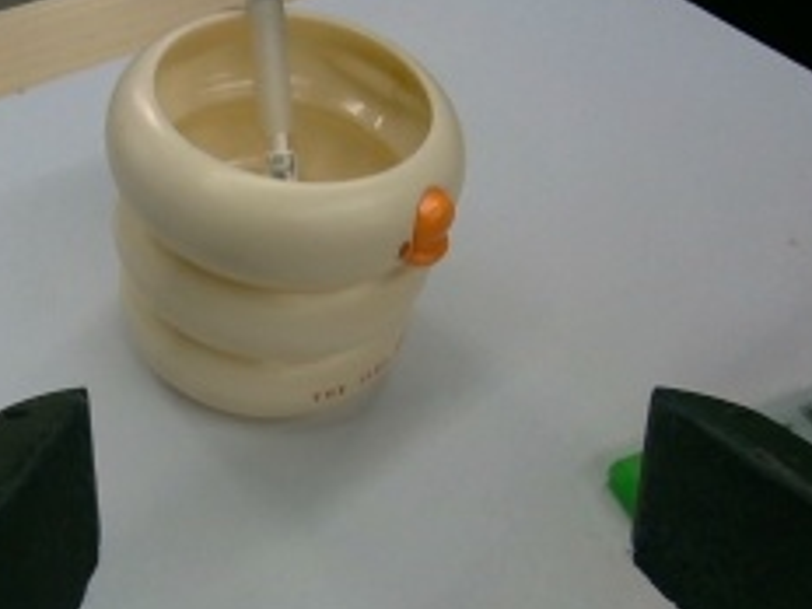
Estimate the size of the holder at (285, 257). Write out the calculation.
Physical size ≈ 12.7 cm
Opposite edges: (173, 386), (353, 26)
Apparent size = √((353 − 173)² + (386 − 26)²) = 402 px
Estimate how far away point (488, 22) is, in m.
0.439
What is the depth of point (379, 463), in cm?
26.0
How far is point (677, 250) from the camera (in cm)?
34.3
